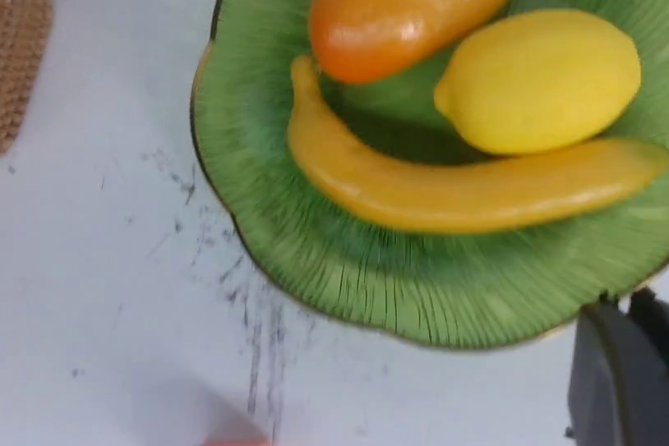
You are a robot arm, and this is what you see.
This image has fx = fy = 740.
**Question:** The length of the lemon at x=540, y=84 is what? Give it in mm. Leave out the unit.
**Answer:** 86

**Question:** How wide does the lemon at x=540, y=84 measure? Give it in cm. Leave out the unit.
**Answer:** 5.9

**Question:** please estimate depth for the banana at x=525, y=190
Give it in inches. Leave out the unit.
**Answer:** 12.8

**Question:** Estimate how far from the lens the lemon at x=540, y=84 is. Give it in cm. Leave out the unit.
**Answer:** 30.7

